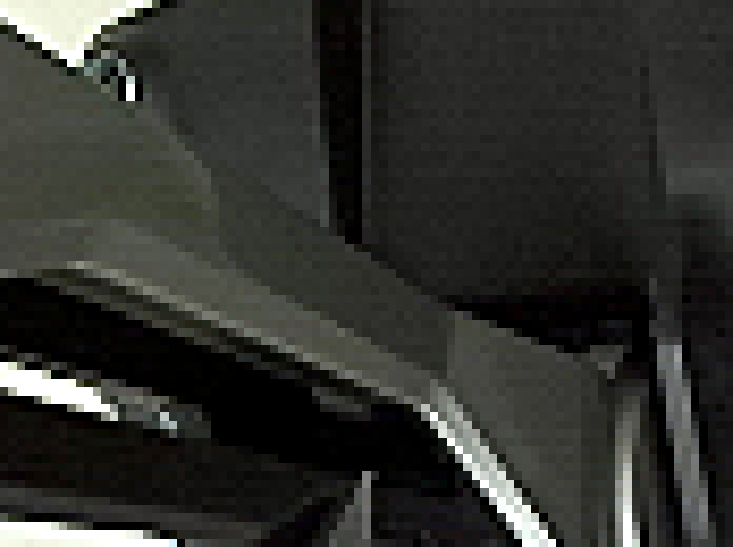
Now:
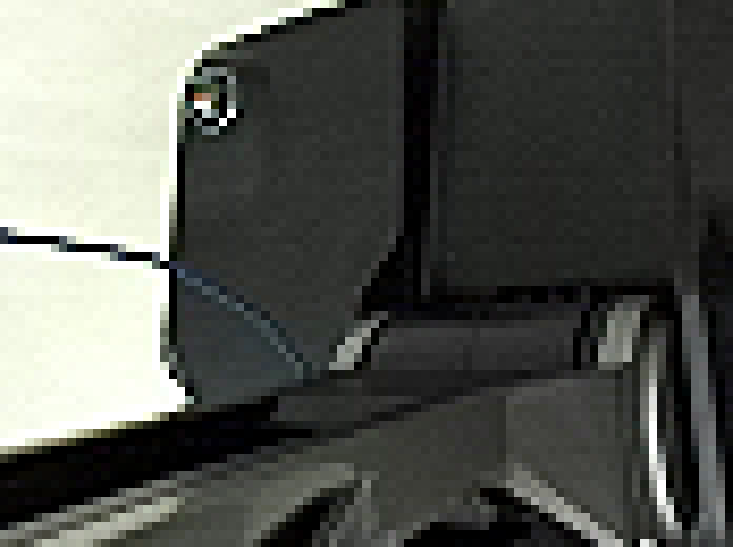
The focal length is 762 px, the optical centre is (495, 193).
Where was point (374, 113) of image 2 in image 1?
[289, 102]
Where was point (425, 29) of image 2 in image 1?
out of view
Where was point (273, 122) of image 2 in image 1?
[178, 114]
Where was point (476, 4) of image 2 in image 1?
out of view
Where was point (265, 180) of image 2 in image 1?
hidden
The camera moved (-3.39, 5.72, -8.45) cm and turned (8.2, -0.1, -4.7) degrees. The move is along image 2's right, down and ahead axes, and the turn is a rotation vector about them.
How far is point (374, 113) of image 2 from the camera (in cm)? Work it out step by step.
Same point in image 1: (289, 102)
Lens distortion: small
Without the rotation = (289, 102) rotated by (-8.2, 0.1, 4.7) degrees = (296, 195)
Parallax in y = 195 - 113 = 82 px
Pixels from centre = 195 - 193 = 2 px
Depth = (focal length * move down - pixels from centre * move ahead) / parallax = (762 * 5.72 - 2 * (-8.45)) / 82 = (4358.64 - (-16.9)) / 82 = 4375.54 / 82 = 53.4 cm
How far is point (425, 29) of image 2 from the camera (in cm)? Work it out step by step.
Same point in image 1: out of view, so can't triangulate
Depth by eye: about 56.4 cm
